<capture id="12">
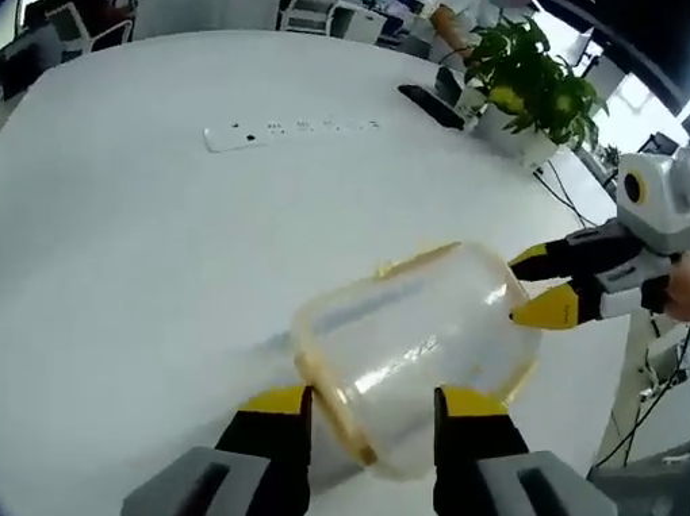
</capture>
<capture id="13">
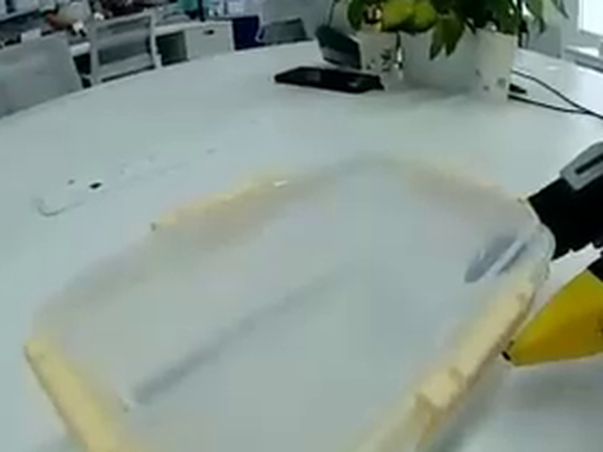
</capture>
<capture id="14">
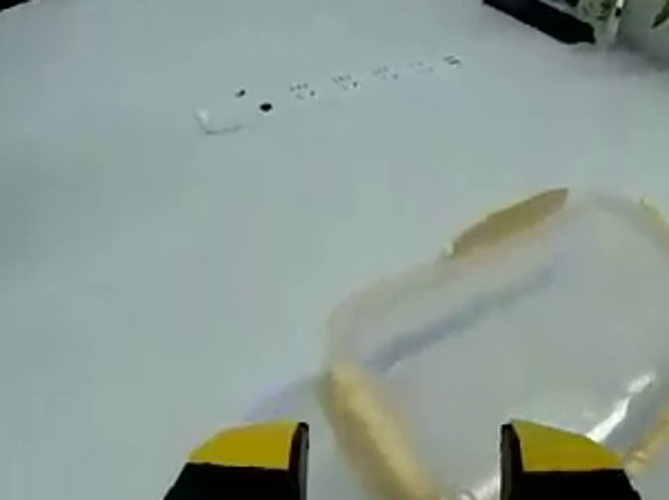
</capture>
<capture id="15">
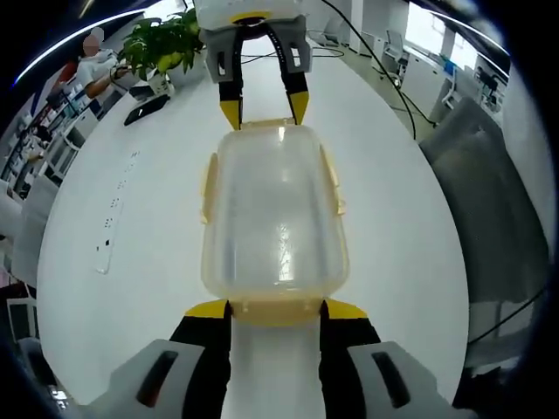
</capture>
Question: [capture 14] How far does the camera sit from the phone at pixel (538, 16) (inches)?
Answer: Around 21.8 inches.

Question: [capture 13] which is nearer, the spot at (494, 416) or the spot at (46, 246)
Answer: The spot at (494, 416).

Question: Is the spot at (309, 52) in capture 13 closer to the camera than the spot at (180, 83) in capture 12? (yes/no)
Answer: No.

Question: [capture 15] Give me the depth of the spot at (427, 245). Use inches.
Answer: Around 7.4 inches.

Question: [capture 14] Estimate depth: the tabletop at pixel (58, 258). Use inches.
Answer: Around 10.4 inches.

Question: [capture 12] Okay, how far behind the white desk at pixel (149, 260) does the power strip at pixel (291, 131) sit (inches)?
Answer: Around 5.9 inches.

